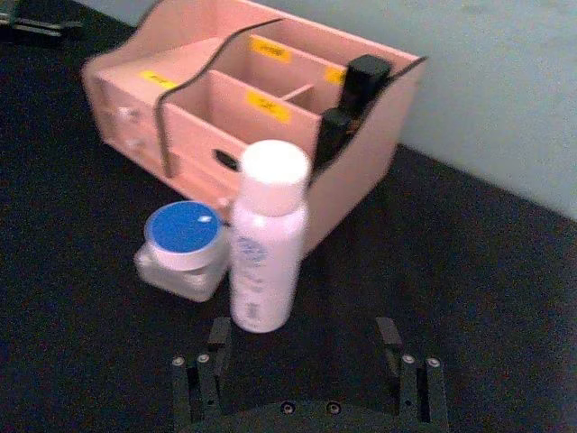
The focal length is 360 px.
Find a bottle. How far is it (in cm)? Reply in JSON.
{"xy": [269, 218], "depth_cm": 18.7}
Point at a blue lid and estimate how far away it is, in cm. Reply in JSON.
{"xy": [183, 227], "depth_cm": 26.1}
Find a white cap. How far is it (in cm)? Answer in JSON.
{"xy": [275, 167], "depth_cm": 17.5}
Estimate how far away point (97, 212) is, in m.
0.338
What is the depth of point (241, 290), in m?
0.234
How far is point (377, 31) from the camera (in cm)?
43.1
